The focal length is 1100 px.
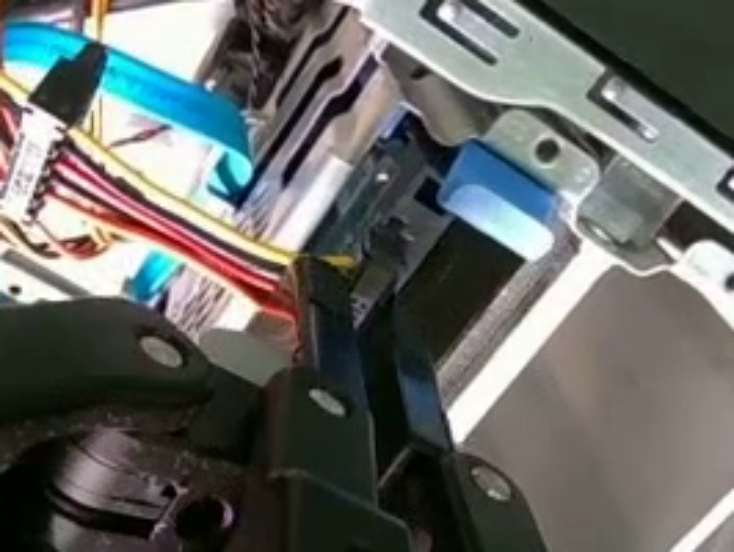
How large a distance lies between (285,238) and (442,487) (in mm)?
59

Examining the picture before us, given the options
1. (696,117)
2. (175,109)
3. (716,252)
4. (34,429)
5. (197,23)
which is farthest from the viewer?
(197,23)

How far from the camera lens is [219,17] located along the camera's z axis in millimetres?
294

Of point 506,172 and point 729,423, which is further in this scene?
point 729,423

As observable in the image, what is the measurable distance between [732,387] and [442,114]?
0.088m

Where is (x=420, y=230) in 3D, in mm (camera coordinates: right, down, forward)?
(8, -6, 165)

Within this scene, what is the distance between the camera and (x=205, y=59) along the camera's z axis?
29.6cm

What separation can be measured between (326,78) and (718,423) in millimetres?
100

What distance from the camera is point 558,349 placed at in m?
0.295

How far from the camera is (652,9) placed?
5.37 inches

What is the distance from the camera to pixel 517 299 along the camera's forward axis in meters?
0.172

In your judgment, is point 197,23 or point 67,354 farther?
point 197,23

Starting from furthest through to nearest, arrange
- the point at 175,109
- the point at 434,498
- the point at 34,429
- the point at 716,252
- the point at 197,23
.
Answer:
1. the point at 197,23
2. the point at 175,109
3. the point at 716,252
4. the point at 434,498
5. the point at 34,429

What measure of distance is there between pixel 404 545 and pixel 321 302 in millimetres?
54

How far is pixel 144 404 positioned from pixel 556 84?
2.70 inches

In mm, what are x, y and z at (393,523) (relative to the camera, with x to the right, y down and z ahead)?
(2, 23, 100)

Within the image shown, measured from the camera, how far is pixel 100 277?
30.9 centimetres

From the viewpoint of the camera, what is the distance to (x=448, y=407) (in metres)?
0.176

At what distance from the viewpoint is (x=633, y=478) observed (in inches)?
9.03

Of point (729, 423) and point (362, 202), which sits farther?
point (729, 423)

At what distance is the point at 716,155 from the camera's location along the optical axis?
0.486 feet

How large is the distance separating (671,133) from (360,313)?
0.158ft

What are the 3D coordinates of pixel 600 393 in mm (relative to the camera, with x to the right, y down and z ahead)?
(55, 28, 262)
